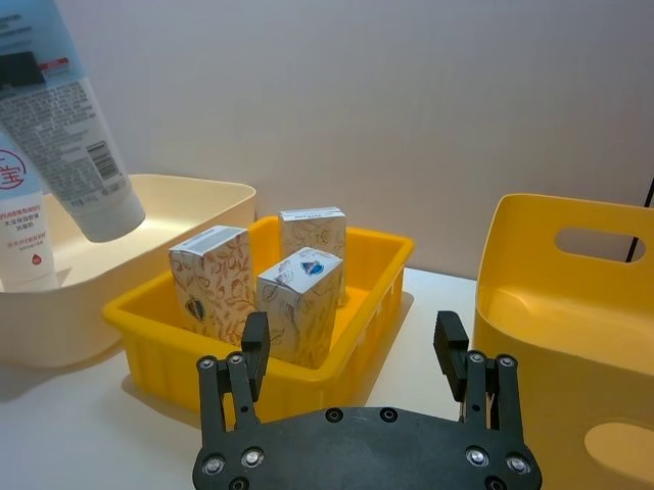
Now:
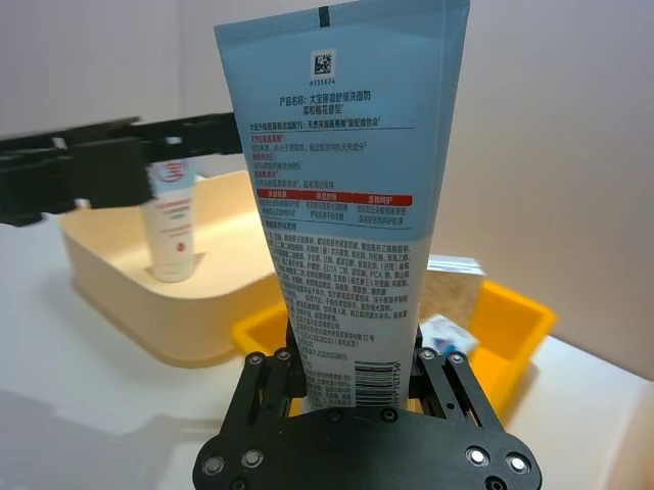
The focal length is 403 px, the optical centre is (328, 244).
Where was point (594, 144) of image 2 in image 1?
[411, 95]
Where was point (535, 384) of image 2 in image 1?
[409, 310]
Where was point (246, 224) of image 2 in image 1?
hidden
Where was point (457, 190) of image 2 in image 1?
[313, 158]
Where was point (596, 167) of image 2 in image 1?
[418, 114]
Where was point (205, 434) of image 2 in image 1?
[96, 424]
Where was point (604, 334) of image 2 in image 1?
[457, 255]
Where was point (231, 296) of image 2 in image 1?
[99, 282]
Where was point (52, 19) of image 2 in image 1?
out of view
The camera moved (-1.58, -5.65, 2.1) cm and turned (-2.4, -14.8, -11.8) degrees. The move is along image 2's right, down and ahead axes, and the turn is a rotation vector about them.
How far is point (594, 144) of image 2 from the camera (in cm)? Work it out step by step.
Same point in image 1: (411, 95)
Lens distortion: small
With the camera's turn undone = (411, 95) rotated by (2.4, 14.8, 11.8) degrees = (566, 93)
Shift in y = 93 - 144 = -51 px
Pixels from centre = 93 - 244 = -151 px
Depth = (focal length * move down - pixels from centre * move ahead) / shift = (403 * (-5.65) - (-151) * 2.1) / (-51) = (-2276.95 - (-317.1)) / (-51) = -1959.85 / (-51) = 38.4 cm
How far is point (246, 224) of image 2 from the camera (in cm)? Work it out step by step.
Same point in image 1: hidden, so can't triangulate
Estimated depth: about 63.6 cm
